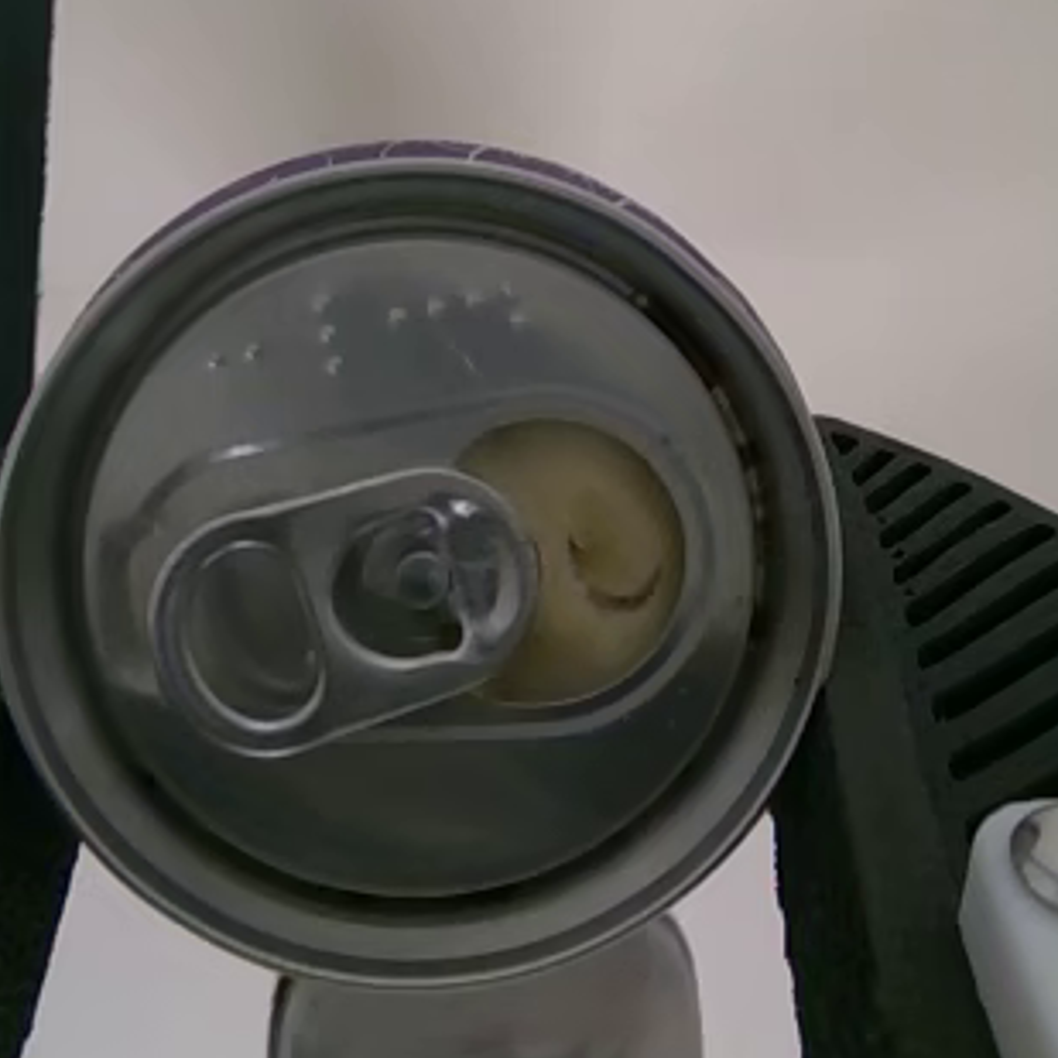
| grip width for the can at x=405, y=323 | 5.4 centimetres |
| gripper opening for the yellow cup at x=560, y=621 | No yellow cup in this image |
